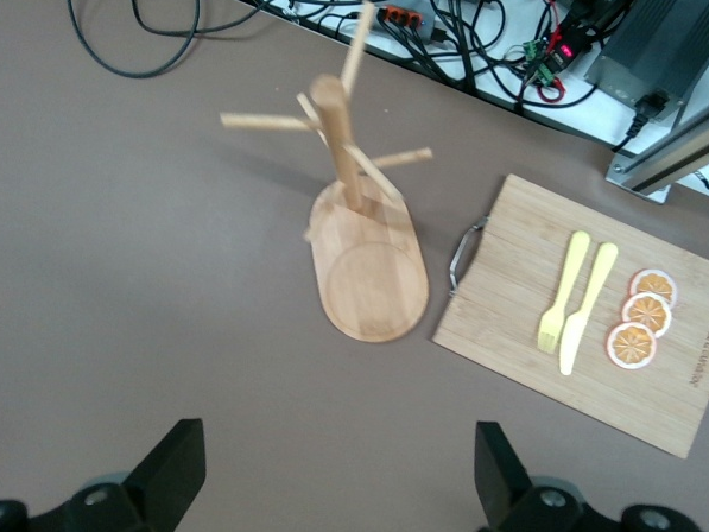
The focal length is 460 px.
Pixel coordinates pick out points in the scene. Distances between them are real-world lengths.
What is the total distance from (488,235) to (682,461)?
36.0cm

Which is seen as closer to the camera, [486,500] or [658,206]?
[486,500]

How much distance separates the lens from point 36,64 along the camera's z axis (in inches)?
26.53

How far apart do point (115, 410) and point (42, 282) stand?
7.95 inches

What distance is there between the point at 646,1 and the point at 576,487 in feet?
2.012

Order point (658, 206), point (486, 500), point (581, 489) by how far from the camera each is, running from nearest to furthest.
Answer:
point (486, 500) < point (581, 489) < point (658, 206)

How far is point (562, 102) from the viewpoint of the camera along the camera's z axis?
24.49 inches

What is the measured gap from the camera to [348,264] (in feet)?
1.937

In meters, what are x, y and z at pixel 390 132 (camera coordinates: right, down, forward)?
(0.048, -0.180, 0.623)

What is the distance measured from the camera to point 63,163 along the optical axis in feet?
2.131

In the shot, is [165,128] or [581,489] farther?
[165,128]

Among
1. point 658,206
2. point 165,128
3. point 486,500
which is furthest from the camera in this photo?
point 165,128

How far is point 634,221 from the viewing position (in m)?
0.579

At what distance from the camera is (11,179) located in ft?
2.137

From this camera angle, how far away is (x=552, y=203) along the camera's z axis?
1.891ft

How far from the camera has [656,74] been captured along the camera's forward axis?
22.03 inches

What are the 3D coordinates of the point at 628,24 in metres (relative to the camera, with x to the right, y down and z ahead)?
(0.347, -0.305, 0.571)

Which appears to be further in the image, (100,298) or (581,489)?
(100,298)

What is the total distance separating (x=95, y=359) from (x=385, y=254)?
0.403 m

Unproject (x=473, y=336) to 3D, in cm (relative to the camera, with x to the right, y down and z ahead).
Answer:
(14.6, 8.7, 56.1)

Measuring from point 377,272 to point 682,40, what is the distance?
0.479 metres

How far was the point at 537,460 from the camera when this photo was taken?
0.550 metres

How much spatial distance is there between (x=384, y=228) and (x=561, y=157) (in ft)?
0.829
